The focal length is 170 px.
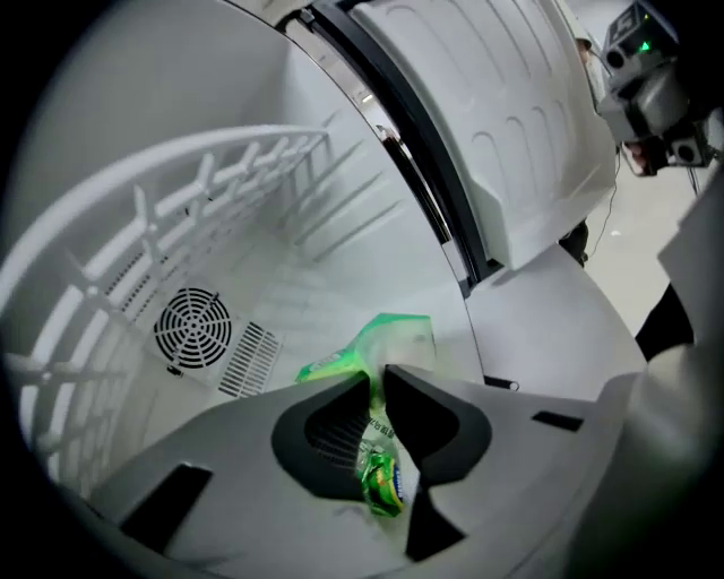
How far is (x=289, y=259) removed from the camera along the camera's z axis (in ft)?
0.839

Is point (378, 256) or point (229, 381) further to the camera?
point (378, 256)

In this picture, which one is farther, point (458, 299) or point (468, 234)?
point (458, 299)

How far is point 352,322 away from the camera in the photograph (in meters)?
0.329

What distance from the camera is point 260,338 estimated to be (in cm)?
18.8

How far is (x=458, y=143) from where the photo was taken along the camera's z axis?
139 millimetres

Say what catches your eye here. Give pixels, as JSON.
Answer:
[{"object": "open fridge door", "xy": [498, 123]}, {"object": "crumpled green plastic bottle", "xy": [389, 338]}, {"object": "round fan vent", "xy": [195, 327]}, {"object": "white wire rack", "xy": [170, 191]}]

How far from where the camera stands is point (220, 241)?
0.563 feet

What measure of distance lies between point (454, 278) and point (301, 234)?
0.792ft

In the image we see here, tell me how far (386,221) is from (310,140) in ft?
0.410

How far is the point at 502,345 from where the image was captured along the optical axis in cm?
20.7

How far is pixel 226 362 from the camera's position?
0.468ft

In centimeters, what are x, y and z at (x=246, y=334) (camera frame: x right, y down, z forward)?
(-15.4, 6.1, 17.3)

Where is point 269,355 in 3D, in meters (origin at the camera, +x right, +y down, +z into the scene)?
(-0.134, 0.092, 0.190)

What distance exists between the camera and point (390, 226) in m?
0.208

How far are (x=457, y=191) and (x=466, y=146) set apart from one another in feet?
0.171

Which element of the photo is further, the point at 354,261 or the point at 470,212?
the point at 354,261

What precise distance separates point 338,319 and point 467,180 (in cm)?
29.5
